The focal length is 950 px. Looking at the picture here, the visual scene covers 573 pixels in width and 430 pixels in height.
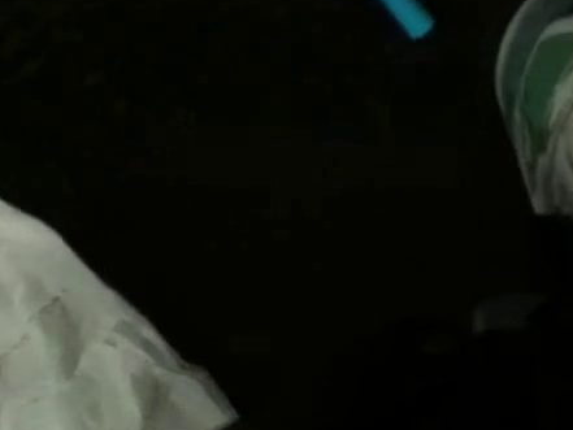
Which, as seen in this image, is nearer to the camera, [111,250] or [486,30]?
[486,30]

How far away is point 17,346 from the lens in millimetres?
275

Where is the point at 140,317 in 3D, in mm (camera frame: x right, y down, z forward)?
(-40, 29, 278)

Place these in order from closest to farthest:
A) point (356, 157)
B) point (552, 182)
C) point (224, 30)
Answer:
point (552, 182) → point (224, 30) → point (356, 157)

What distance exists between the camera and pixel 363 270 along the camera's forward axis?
0.915ft

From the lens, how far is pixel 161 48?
9.47 inches

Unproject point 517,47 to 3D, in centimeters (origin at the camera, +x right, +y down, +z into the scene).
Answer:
(5.6, -4.1, 22.5)

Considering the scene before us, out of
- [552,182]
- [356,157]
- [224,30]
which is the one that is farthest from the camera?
[356,157]

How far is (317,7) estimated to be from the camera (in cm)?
23.7

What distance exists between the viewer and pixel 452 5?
237mm

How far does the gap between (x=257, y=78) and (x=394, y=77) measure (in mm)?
35

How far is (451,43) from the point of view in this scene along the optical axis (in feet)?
0.80

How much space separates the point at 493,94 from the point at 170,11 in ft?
0.28

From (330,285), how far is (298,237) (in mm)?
20

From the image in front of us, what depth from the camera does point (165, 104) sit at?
249 mm

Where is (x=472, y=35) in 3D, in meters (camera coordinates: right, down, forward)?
(0.048, -0.047, 0.242)

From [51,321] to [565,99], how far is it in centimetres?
15.8

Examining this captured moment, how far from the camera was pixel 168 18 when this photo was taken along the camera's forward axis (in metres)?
0.24

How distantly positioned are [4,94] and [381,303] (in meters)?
0.12

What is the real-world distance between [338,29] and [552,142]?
0.08 metres

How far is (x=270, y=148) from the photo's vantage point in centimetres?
25.6

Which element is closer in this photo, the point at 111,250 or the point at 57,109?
the point at 57,109
